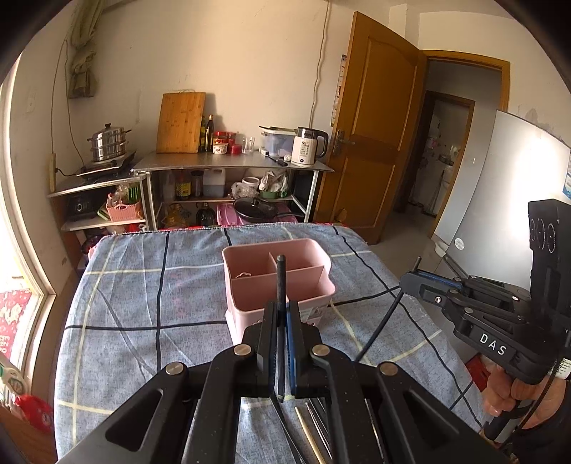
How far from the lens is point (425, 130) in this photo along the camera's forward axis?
2318 mm

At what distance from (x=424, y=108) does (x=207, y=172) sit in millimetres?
2963

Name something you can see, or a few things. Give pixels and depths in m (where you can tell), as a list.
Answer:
- blue checked tablecloth (125, 303): 0.331 m
- pink divided utensil caddy (246, 296): 0.299 m
- black chopstick (280, 271)

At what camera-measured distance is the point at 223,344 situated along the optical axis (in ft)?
1.055

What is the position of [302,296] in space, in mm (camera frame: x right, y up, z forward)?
(31, -75, 347)

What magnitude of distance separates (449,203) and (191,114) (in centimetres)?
292.8

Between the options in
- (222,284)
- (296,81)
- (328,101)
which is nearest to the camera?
(222,284)

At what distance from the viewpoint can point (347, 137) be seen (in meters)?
1.310

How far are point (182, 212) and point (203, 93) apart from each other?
88.6cm

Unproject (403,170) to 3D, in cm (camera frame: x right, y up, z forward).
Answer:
(105.8, 69.6, 163.2)

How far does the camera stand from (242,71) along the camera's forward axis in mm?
1133

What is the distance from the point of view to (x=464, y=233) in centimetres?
74.5

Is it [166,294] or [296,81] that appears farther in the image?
[296,81]

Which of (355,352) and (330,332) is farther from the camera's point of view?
(330,332)

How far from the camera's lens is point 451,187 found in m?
2.088

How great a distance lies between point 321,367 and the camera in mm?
73

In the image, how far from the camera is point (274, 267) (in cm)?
32.0

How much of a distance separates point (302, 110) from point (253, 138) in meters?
0.471
